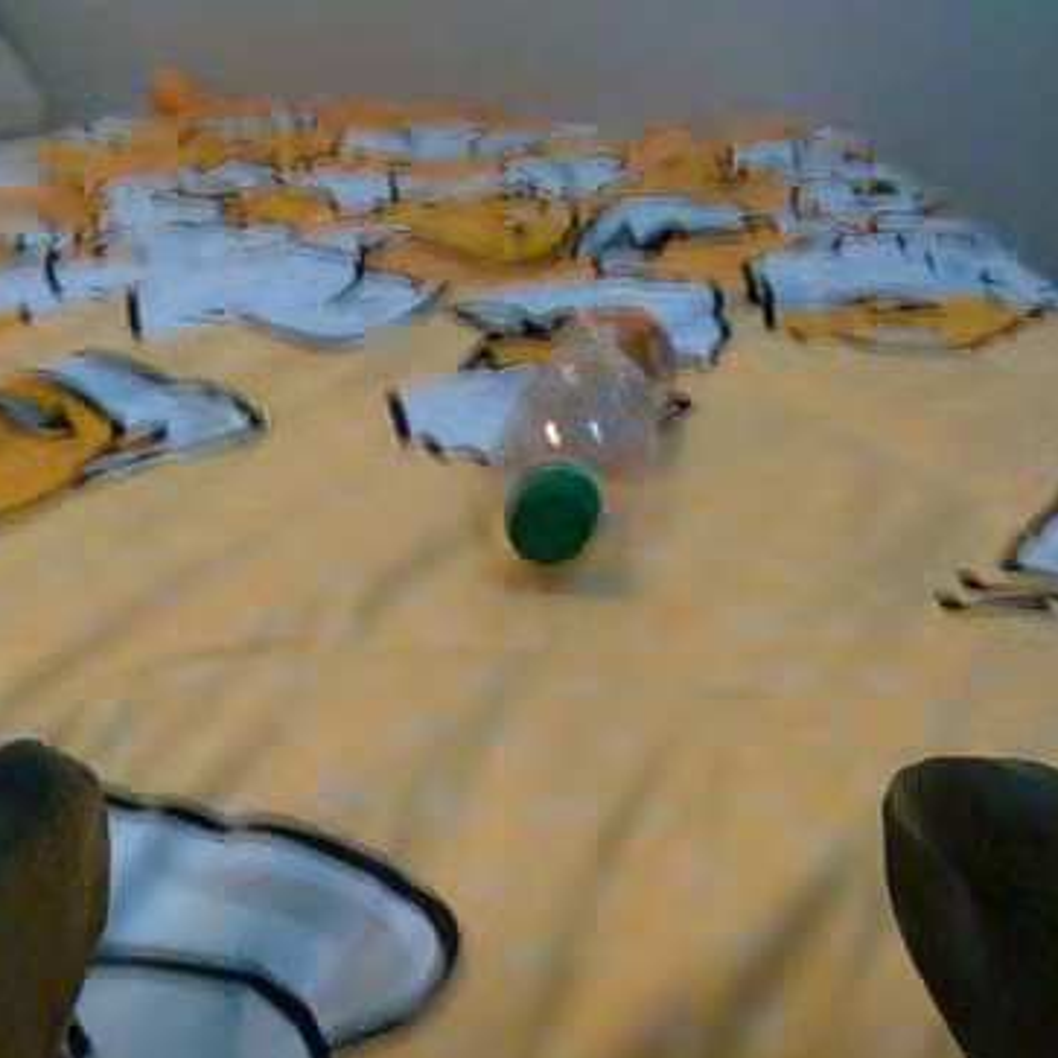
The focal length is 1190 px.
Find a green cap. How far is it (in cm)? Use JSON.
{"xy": [558, 508], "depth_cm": 36.7}
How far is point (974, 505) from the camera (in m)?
0.416
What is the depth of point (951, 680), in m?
0.336
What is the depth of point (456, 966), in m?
0.293
